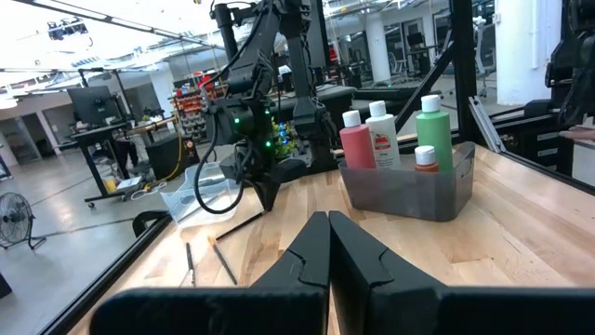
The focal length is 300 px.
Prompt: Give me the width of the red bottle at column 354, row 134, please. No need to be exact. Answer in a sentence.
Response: A gripper closing on the red bottle at column 354, row 134 needs an opening of about 5 cm.

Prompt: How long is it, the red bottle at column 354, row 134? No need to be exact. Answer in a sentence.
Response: Lengthwise, the red bottle at column 354, row 134 comes in at around 10 cm.

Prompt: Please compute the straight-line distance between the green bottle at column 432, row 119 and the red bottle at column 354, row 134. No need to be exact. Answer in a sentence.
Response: The vector from the green bottle at column 432, row 119 to the red bottle at column 354, row 134 has a length of 12 cm.

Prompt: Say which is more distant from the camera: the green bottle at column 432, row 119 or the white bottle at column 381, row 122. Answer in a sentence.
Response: Comparing how far the green bottle at column 432, row 119 and the white bottle at column 381, row 122 are from the camera, the farther is the white bottle.

